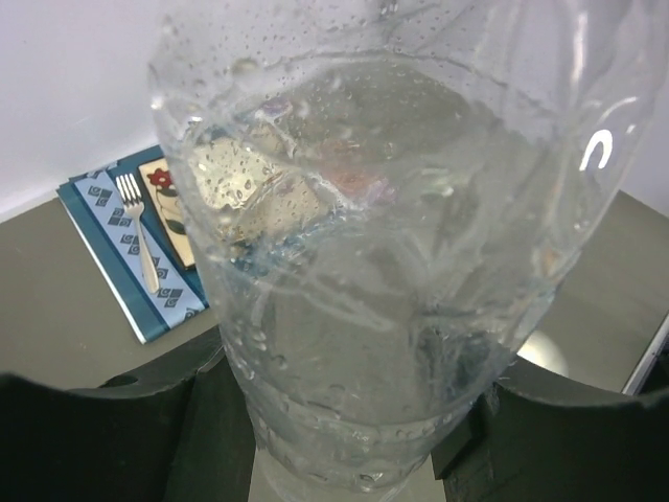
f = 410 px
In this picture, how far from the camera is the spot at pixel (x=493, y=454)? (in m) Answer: roughly 0.08 m
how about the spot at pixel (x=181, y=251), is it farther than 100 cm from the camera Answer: no
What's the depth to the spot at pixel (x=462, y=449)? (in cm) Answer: roughly 9 cm
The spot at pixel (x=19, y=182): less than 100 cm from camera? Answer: yes
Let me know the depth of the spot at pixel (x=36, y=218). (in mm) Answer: roughly 558 mm
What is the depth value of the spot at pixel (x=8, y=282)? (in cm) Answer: roughly 50 cm
